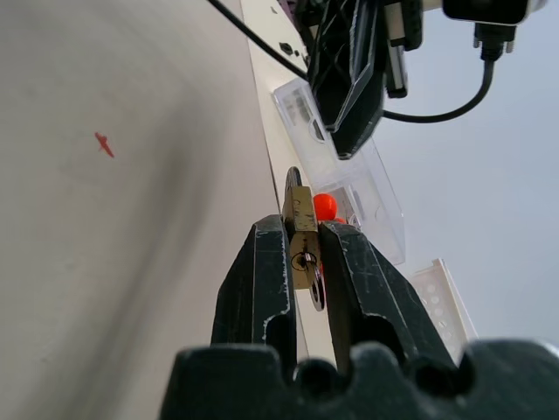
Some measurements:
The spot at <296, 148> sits 52 cm from the camera.
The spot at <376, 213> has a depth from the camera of 50 cm.
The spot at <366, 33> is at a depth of 13 cm.
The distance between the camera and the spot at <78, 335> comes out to 15 cm.
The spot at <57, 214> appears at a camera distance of 16 cm.
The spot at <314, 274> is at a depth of 10 cm.
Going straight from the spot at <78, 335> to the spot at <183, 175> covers 13 cm.
